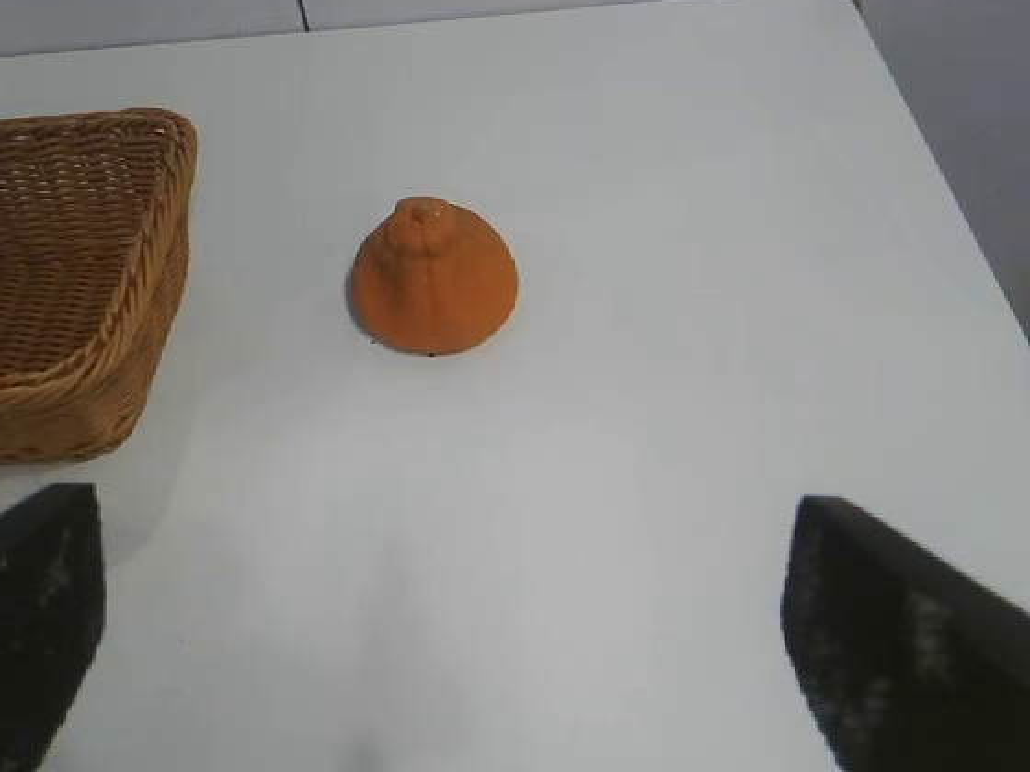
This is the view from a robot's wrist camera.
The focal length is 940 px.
From where the picture was taken, the basket @ (21, 283) is about 22.6 inches away.
From the image, the width of the orange @ (436, 276) is estimated at 3.6 inches.
A string stretched from the basket @ (21, 283) to the orange @ (436, 276) would measure 10.3 inches.
The orange @ (436, 276) sits 19.6 inches from the camera.
